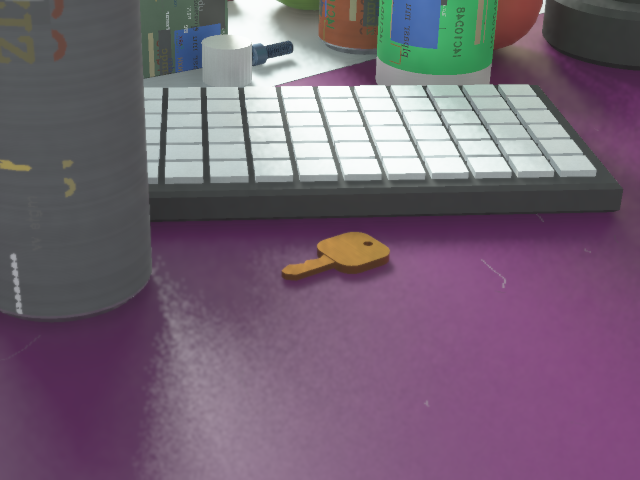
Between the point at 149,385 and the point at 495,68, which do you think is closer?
the point at 149,385

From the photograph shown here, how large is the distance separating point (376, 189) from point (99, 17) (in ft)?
0.523

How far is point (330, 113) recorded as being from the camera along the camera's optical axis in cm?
54.0

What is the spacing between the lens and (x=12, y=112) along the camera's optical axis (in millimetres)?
356

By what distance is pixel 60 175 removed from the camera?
368 mm

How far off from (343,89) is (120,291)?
0.698 ft

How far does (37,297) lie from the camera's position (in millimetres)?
388

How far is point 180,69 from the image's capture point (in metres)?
0.637

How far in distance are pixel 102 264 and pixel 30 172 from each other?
43 mm

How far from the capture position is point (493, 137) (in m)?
0.524

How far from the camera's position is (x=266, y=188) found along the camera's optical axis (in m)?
0.468

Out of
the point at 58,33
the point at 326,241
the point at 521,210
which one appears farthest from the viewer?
the point at 521,210

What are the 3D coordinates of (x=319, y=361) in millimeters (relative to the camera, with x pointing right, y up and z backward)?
(0, -41, -380)

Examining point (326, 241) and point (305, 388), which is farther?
point (326, 241)

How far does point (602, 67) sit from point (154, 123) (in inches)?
11.48

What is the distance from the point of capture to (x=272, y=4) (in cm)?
77.0

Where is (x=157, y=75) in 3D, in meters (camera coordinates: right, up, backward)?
(-0.092, 0.093, -0.630)
